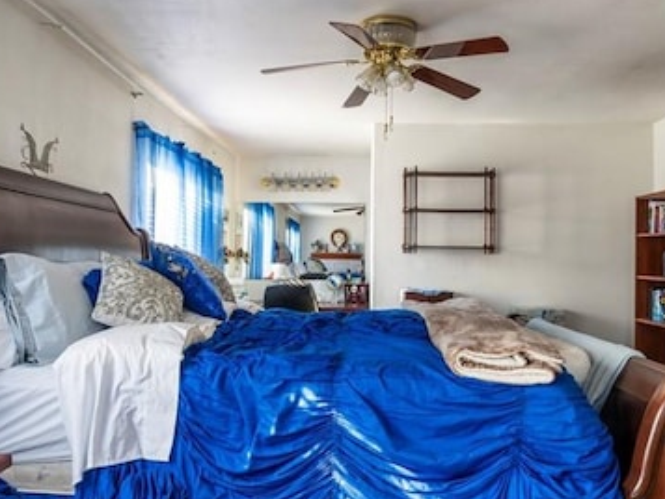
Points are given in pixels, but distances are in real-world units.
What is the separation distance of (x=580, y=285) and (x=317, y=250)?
452 cm

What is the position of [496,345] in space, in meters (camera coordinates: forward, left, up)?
(1.71, -0.51, -0.30)

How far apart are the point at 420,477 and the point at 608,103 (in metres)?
3.82

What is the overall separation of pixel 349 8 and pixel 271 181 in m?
3.99

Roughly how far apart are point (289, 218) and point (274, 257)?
2.61ft

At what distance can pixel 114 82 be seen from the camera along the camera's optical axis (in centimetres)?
391

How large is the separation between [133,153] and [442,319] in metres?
2.71

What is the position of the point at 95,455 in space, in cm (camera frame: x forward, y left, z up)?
(175, 69, -62)

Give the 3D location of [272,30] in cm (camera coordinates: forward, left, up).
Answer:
(318, 29, 114)

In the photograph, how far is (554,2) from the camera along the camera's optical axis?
2740 millimetres

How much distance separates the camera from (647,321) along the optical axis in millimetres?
4457

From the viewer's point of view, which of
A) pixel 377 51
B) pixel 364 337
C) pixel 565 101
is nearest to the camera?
pixel 364 337

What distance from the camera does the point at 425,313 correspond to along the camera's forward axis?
271 cm

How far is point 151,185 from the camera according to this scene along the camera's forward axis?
4415mm

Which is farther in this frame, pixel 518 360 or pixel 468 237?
pixel 468 237

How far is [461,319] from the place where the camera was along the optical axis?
2358 millimetres

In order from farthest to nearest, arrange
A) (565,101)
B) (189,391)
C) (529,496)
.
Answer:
(565,101) > (189,391) > (529,496)

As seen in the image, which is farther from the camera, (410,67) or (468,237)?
(468,237)

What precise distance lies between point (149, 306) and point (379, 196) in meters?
3.03

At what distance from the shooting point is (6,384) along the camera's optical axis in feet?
6.47

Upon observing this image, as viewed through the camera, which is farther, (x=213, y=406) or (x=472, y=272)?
(x=472, y=272)

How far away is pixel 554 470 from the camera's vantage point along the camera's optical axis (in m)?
1.49

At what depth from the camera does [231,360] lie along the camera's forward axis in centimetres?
185
